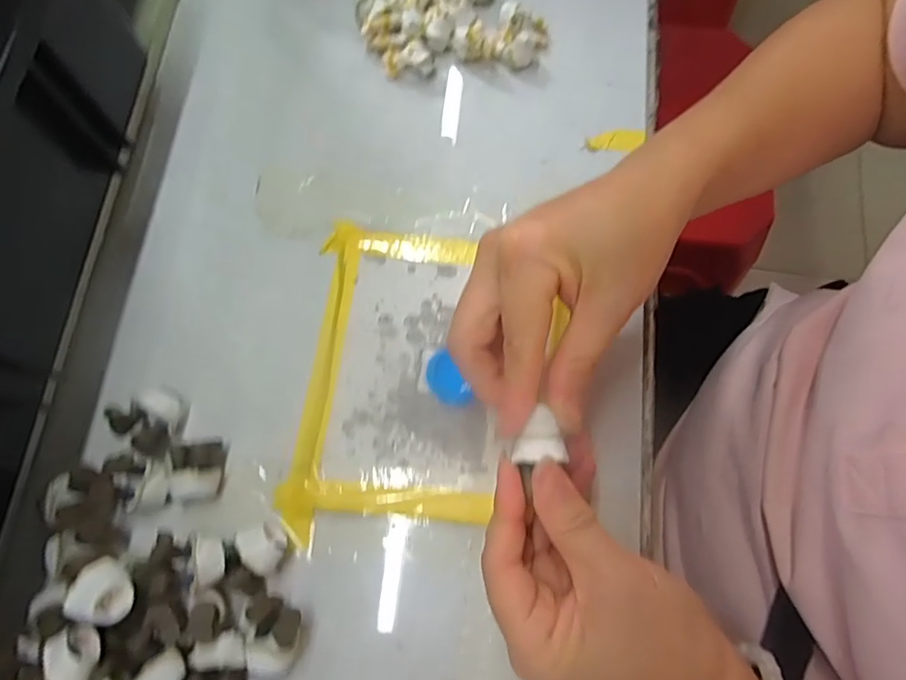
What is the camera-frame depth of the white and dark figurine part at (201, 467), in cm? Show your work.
Edges: (197, 440), (197, 501)
True span across the view ≈ 2.8 cm
Span in the image = 501 - 440 = 61 px
Focal length ≈ 560 px
Distance = focal length * true span / span in the image = 560 * 2.8 / 61 = 25.7 cm
